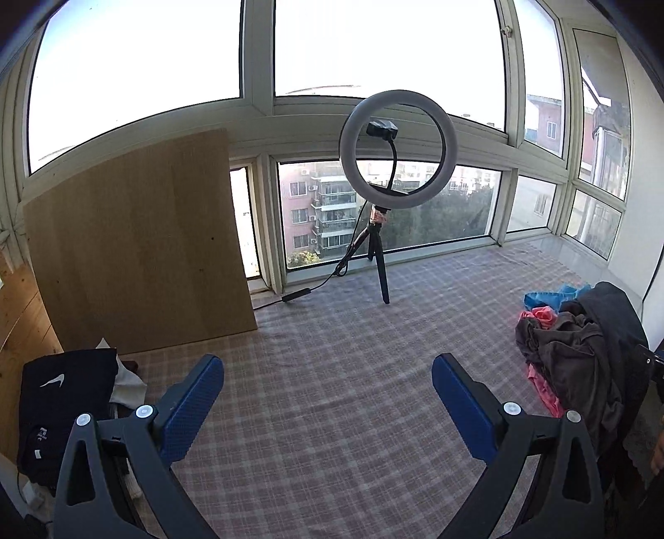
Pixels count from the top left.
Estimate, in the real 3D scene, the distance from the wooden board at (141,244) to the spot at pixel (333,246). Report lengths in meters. 0.485 m
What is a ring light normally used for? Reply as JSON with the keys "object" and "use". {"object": "ring light", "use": "giving even lighting for photos or videos"}
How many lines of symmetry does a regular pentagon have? Five
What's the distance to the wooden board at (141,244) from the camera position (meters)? 0.383 m
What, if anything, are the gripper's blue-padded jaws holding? Nothing
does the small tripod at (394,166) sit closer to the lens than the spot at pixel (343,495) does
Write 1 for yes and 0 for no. 0
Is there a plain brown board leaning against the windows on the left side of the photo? Yes, there is
